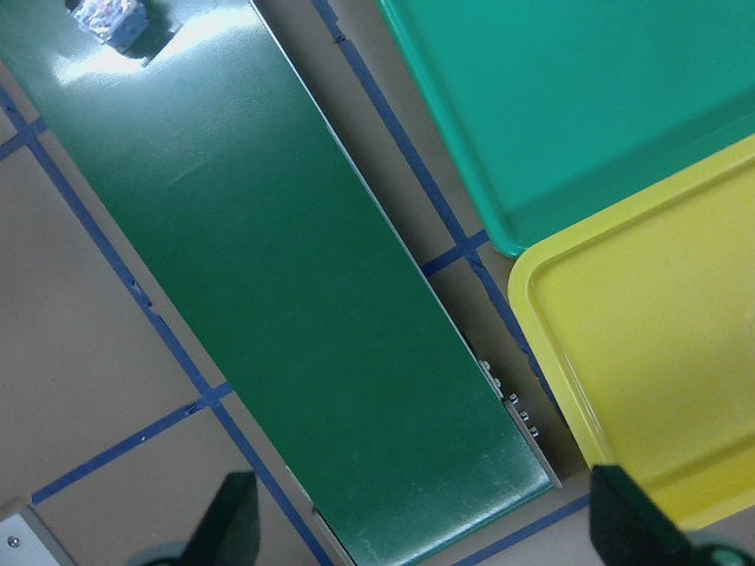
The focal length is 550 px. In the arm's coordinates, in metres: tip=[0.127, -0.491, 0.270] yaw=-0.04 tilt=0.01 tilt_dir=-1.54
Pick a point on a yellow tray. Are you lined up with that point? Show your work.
Yellow tray: at (632, 301)
Going straight down, the gripper lands at: (398, 334)
Offset right in the picture ≈ 0.184 m
Offset up in the picture ≈ 0.007 m
Picture right, in the arm's axes = (cos(yaw), sin(yaw)) = (cos(-0.04), sin(-0.04)) = (0.999, -0.040)
Picture up, in the arm's axes = (-sin(yaw), cos(yaw)) = (0.040, 0.999)
Move = offset right × picture right + offset up × picture up = 0.184 × (0.999, -0.040) + 0.007 × (0.040, 0.999) = (0.184, 0.000) m
Goal = tip + move = (0.127, -0.491) + (0.184, 0.000) = (0.311, -0.491) m
Length of the move = √(0.184² + 0.000²) = 0.184 m
Lined up (within 0.02 m)? 0.184 ≥ 0.02, so no
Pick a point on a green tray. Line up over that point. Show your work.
Green tray: at (205, 147)
Going straight down, the gripper lands at: (398, 334)
Offset right in the picture ≈ -0.119 m
Offset up in the picture ≈ 0.121 m
Picture right, in the arm's axes = (cos(yaw), sin(yaw)) = (cos(-0.04), sin(-0.04)) = (0.999, -0.040)
Picture up, in the arm's axes = (-sin(yaw), cos(yaw)) = (0.040, 0.999)
Move = offset right × picture right + offset up × picture up = -0.119 × (0.999, -0.040) + 0.121 × (0.040, 0.999) = (-0.114, 0.126) m
Goal = tip + move = (0.127, -0.491) + (-0.114, 0.126) = (0.013, -0.365) m
Length of the move = √((-0.114)² + 0.126²) = 0.170 m
Lined up before moving (within 0.02 m)? 0.170 ≥ 0.02, so no
